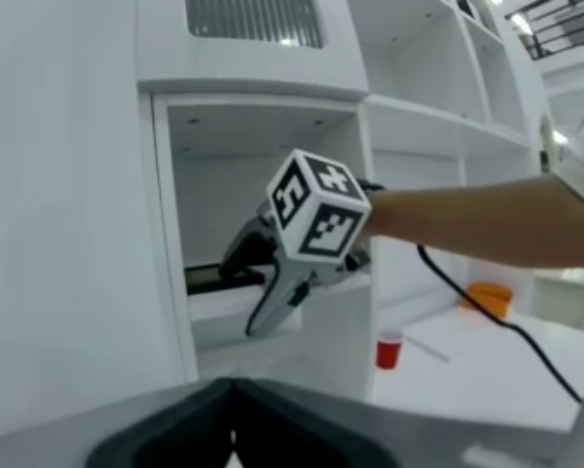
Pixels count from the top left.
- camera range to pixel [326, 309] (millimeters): 488
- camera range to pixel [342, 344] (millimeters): 454
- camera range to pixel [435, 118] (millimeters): 461
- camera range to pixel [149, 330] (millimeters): 397
